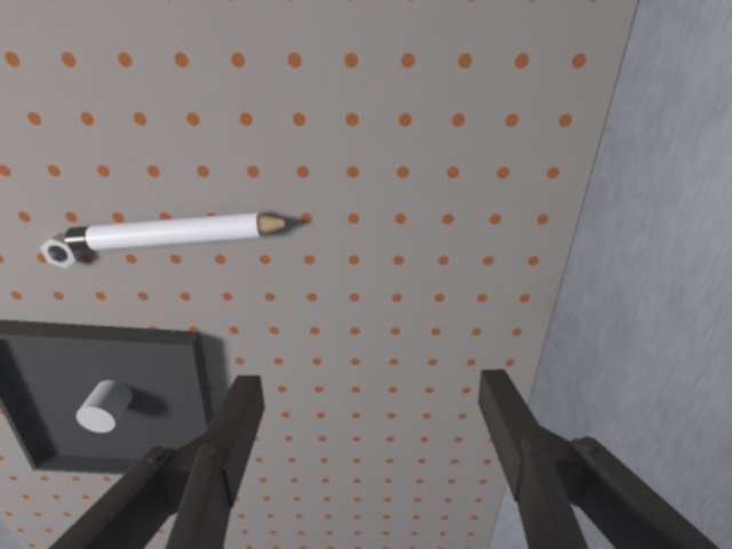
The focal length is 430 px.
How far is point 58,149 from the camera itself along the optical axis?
258mm

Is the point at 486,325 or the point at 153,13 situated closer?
the point at 153,13

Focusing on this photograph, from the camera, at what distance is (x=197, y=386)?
33.4 cm

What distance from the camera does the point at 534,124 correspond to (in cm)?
24.9

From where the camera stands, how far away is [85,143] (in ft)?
0.840

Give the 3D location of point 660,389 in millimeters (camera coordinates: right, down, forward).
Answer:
(305, 119, 442)

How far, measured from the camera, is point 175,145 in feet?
0.841

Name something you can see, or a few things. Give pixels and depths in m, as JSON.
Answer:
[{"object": "tray", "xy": [76, 372], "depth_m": 0.346}, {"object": "cylinder", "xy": [104, 406], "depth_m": 0.330}, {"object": "marker", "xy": [172, 231], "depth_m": 0.268}, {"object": "nut", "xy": [56, 254], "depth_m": 0.289}]

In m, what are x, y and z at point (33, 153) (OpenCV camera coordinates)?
(-0.203, -0.074, 0.259)

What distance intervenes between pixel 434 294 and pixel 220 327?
6.45 inches

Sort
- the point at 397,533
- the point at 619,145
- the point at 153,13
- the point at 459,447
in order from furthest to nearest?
1. the point at 619,145
2. the point at 397,533
3. the point at 459,447
4. the point at 153,13

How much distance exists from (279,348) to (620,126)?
479 millimetres

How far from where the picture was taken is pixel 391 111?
24.6cm

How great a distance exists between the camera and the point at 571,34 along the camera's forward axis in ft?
0.740

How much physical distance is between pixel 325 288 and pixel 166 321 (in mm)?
126

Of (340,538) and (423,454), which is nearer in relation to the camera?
(423,454)

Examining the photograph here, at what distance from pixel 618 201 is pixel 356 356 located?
39.3cm

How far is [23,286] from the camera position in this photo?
30.8cm
